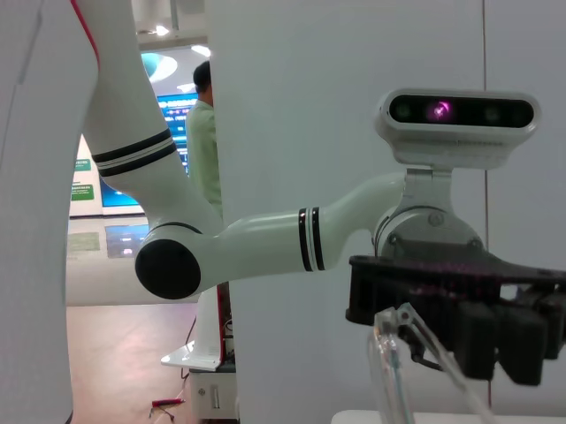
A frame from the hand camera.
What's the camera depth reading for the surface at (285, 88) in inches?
Roughly 30.8 in.
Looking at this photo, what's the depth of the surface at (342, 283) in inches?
Estimated at 31.3 in.
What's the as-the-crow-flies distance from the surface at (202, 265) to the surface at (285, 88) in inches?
That's roughly 15.3 in.
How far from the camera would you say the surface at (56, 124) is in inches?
Estimated at 12.0 in.
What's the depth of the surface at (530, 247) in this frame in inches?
Its depth is about 29.6 in.
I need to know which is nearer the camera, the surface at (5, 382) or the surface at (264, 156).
The surface at (5, 382) is the nearer one.
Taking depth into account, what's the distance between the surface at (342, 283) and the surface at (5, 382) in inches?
Around 22.9 in.
